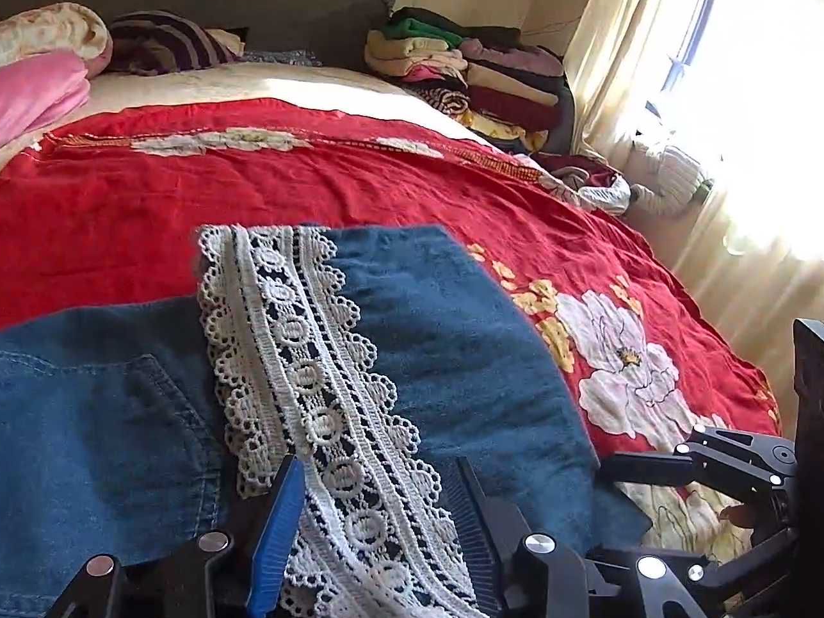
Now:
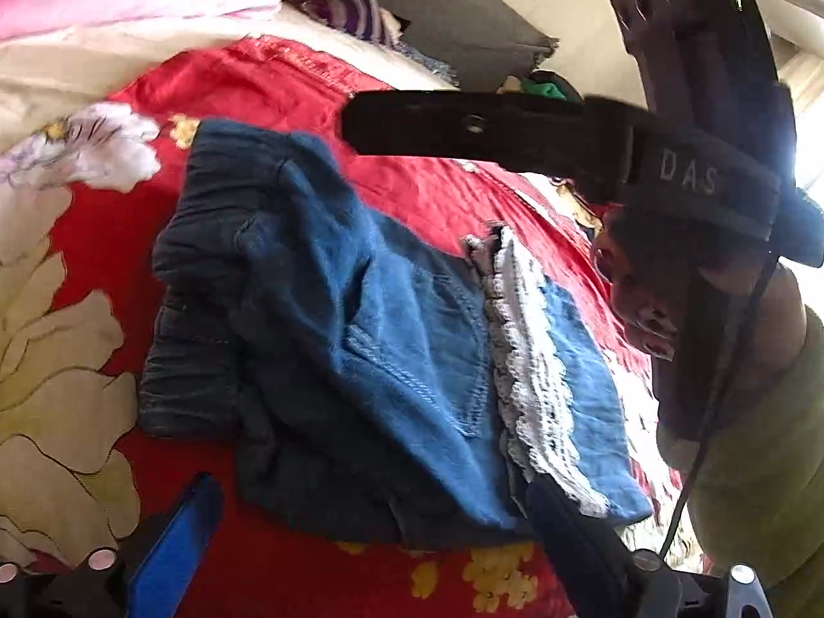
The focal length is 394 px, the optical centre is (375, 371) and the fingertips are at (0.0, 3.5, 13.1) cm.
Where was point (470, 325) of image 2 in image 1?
[175, 422]
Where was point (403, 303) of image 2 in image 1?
[42, 458]
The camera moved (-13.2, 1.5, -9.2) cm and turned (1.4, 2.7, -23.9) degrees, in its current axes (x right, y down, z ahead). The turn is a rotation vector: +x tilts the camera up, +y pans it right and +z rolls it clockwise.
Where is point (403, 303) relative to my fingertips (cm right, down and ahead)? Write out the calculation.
Same point in image 1: (42, 458)
Lens distortion: too large to triangulate
Estimated depth ≈ 17.2 cm
Right of the camera = (x − centre x) × depth ÷ focal length = (403 − 375) × 17.2 ÷ 394 = 1.2 cm
Down from the camera = (y − centre y) × depth ÷ focal length = (303 − 371) × 17.2 ÷ 394 = -3.0 cm
From the fingertips = (right, down, depth) − fingertips = (1.2, -3.0, 17.2) − (0.0, 3.5, 13.1) = (1.2, -6.5, 4.1) cm
Would closing now pinch that exact spot? no
